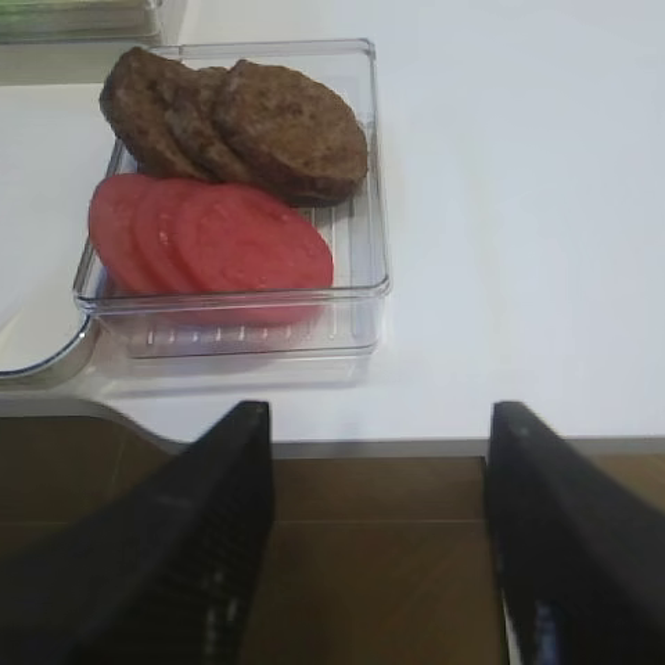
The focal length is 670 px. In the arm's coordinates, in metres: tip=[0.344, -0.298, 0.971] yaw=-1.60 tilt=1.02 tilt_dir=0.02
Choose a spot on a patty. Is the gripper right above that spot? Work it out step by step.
Patty: pixel (293, 130)
Where the gripper would land: (406, 636)
Offset right in the picture ≈ -0.054 m
Offset up in the picture ≈ 0.241 m
Picture right, in the arm's axes = (cos(yaw), sin(yaw)) = (cos(-1.60), sin(-1.60)) = (-0.029, -1.000)
Picture up, in the arm's axes = (-sin(yaw), cos(yaw)) = (1.000, -0.029)
Move = offset right × picture right + offset up × picture up = -0.054 × (-0.029, -1.000) + 0.241 × (1.000, -0.029) = (0.243, 0.047) m
Goal = tip + move = (0.344, -0.298) + (0.243, 0.047) = (0.587, -0.251) m
Length of the move = √(0.243² + 0.047²) = 0.248 m
Lined up (within 0.02 m)? 0.248 ≥ 0.02, so no
